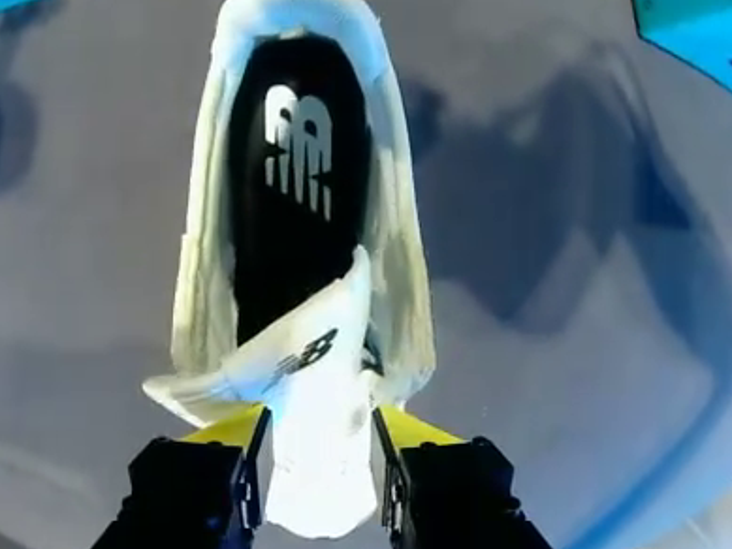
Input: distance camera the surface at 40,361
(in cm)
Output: 21
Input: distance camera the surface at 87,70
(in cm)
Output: 17
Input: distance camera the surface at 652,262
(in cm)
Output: 26
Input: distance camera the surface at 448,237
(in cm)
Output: 23
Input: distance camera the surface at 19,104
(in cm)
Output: 16
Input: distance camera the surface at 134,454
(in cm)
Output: 24
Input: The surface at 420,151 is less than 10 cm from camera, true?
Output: No
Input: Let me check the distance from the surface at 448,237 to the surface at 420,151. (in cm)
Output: 5
